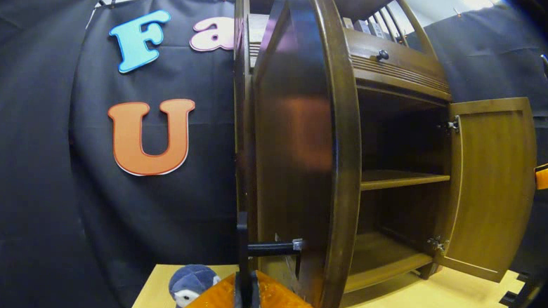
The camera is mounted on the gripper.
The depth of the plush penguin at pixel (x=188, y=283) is 0.274 m.
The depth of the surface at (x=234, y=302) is 0.088 m.
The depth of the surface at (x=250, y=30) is 0.328 m.
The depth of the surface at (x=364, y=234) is 0.742 m.
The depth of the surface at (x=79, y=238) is 0.453 m.
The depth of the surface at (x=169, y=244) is 0.676 m.
